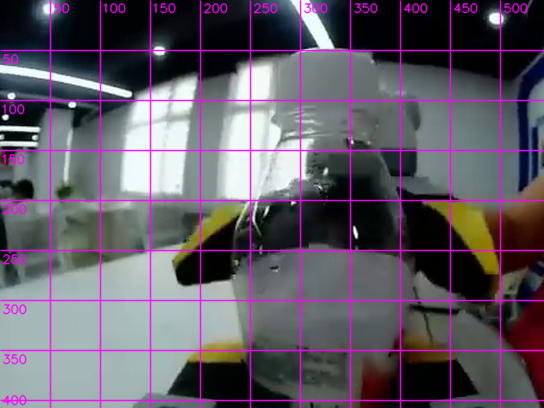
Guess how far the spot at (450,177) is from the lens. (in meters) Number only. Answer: 2.02
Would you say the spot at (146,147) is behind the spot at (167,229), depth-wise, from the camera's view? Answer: yes
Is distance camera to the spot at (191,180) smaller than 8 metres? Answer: yes
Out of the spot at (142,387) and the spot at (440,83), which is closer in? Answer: spot at (142,387)
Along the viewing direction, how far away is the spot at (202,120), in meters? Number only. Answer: 3.35
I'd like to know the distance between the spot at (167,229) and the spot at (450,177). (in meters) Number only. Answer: 2.90
